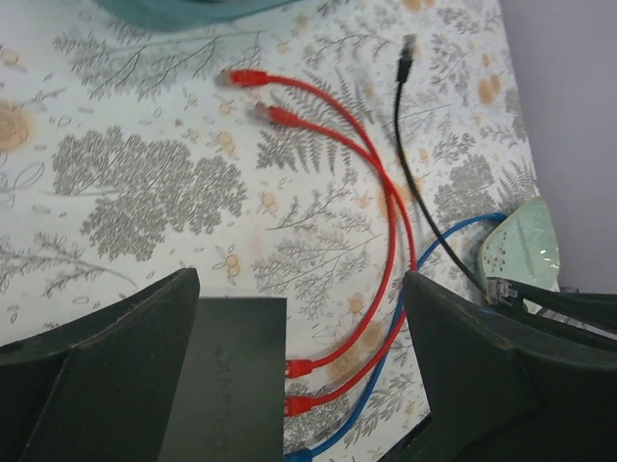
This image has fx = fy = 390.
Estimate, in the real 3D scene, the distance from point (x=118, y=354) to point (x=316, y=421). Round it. 28 cm.
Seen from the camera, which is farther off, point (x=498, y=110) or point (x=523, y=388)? Point (x=498, y=110).
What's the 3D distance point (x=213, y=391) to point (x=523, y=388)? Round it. 22 cm.
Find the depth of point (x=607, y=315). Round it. 19 cm.
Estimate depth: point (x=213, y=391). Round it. 25 cm.
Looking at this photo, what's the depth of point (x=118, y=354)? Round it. 9 cm.
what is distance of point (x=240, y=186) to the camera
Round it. 31 cm.
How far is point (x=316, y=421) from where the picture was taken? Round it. 33 cm.
